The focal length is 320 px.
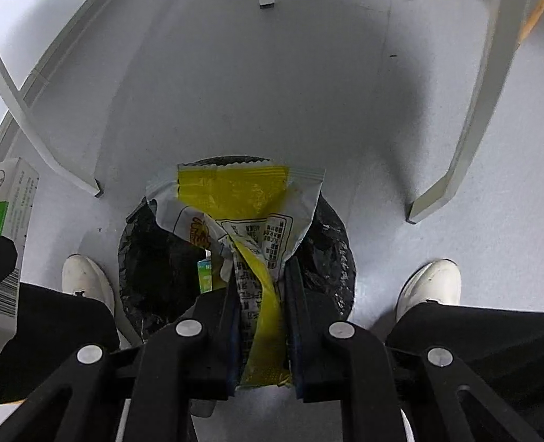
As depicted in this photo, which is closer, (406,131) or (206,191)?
(206,191)

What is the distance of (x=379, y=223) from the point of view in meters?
0.574

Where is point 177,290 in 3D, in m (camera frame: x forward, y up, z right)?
(0.423, -0.097, -0.129)

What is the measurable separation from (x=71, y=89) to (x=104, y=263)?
0.509 meters

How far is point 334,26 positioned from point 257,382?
819 millimetres

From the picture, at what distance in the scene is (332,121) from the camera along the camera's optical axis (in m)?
0.627

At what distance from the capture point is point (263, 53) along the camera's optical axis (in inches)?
26.78

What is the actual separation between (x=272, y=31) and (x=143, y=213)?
59.9 cm

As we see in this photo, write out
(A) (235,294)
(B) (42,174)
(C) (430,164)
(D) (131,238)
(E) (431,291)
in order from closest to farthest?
(A) (235,294) → (D) (131,238) → (E) (431,291) → (C) (430,164) → (B) (42,174)

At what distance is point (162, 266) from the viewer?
395 mm

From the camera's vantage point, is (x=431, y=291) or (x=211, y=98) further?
(x=211, y=98)

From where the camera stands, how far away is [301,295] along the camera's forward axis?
0.098 metres

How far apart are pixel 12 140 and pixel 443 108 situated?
3.774 feet

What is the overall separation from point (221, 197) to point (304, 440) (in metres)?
0.564

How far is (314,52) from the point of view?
0.672 m

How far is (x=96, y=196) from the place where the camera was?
62.5 cm

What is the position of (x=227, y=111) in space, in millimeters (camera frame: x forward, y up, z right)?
(648, 232, -94)

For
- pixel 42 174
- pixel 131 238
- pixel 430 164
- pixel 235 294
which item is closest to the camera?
pixel 235 294

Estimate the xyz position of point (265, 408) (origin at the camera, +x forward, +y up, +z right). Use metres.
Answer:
(0.510, -0.342, -0.010)

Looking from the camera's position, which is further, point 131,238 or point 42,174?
point 42,174

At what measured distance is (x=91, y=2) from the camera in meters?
0.735

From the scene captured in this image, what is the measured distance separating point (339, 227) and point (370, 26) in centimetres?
64.3

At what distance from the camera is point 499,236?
549mm
